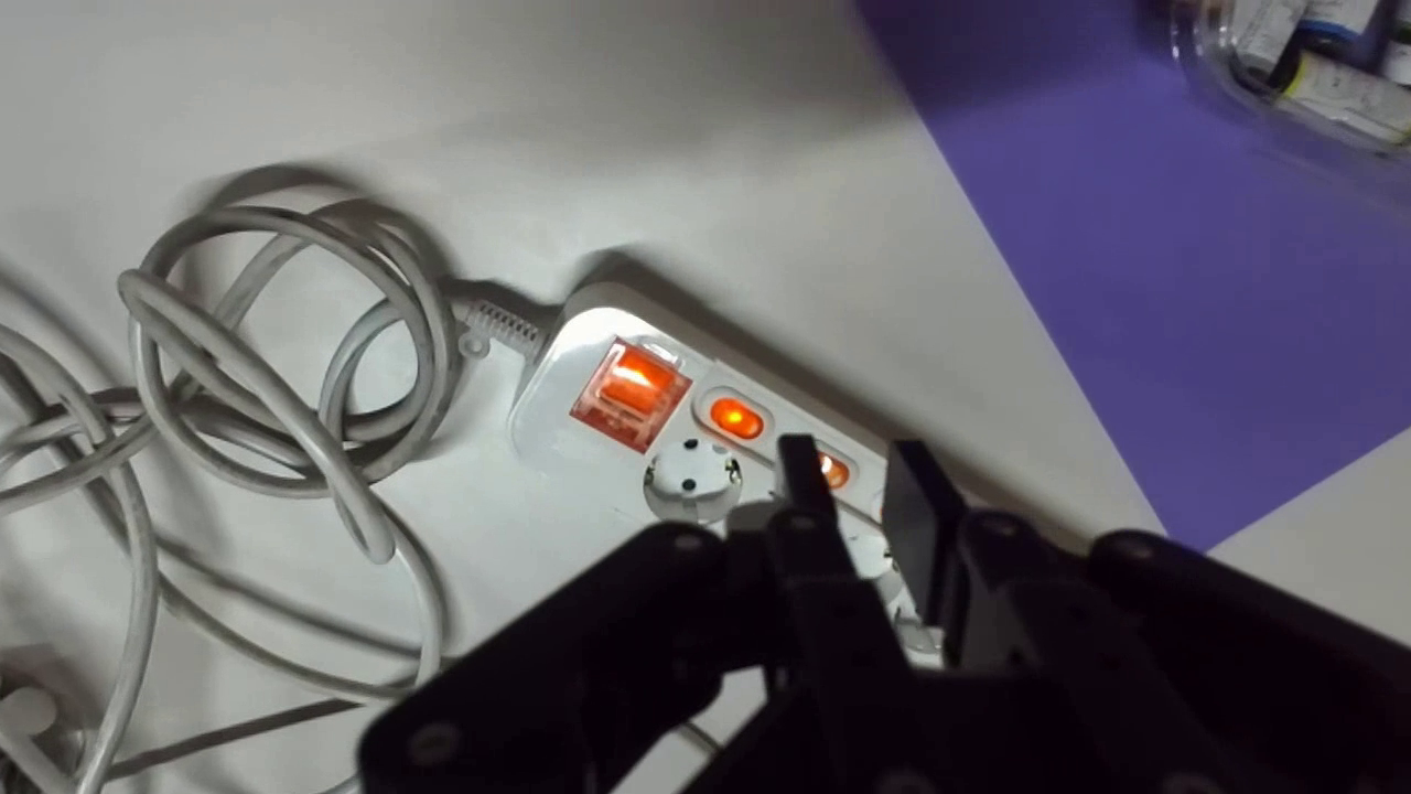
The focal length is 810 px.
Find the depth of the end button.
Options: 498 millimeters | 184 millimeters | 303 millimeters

303 millimeters

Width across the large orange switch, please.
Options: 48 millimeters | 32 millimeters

32 millimeters

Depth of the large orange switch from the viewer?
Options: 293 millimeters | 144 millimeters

293 millimeters

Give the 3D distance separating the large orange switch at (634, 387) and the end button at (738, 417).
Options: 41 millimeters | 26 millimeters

41 millimeters

